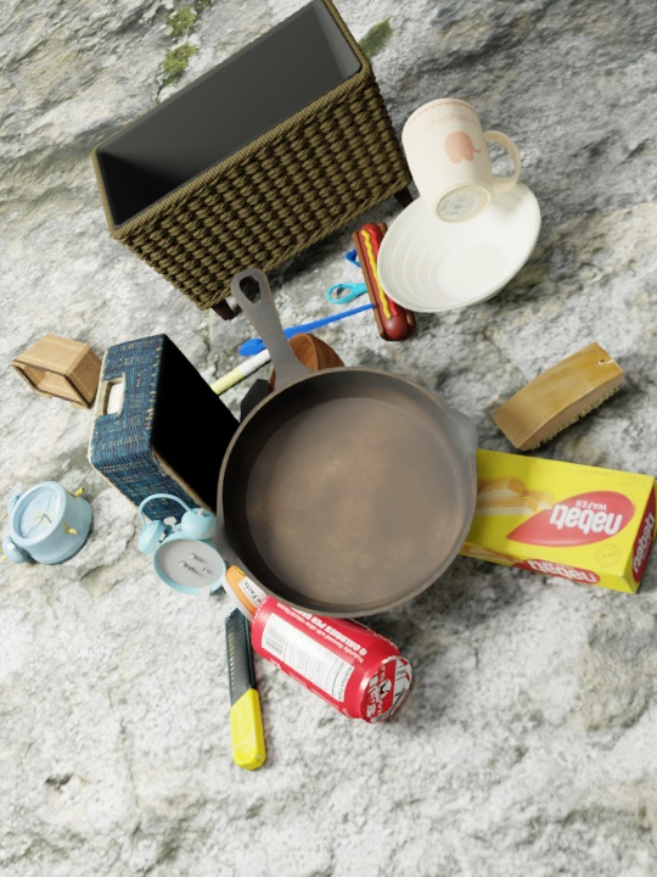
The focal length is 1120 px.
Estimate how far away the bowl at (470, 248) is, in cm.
115.8
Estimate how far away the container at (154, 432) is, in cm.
113.6
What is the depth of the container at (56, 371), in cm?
140.2
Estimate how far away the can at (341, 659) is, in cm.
98.4
